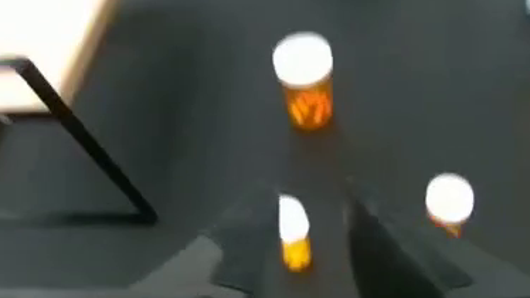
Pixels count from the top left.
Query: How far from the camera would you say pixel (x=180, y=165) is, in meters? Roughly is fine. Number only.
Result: 0.40
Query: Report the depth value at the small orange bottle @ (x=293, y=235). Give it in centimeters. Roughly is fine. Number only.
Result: 28
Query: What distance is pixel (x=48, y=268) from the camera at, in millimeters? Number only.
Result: 367
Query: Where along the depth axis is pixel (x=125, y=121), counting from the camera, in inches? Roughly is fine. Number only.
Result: 17
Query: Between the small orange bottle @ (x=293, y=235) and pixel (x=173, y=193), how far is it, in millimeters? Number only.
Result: 141
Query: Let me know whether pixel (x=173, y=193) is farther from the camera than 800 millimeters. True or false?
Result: false
